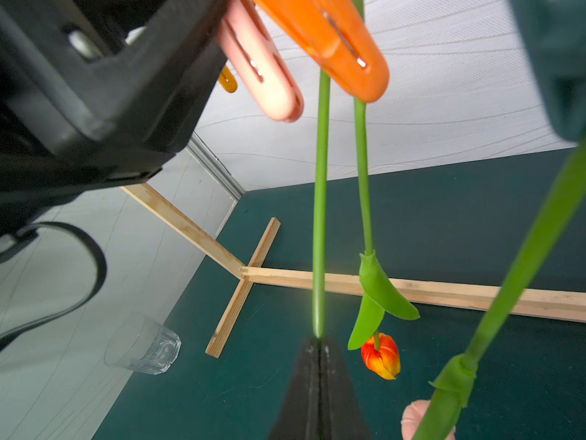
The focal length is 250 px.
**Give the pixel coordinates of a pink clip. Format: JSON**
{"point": [262, 72]}

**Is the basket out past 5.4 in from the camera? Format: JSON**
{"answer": null}

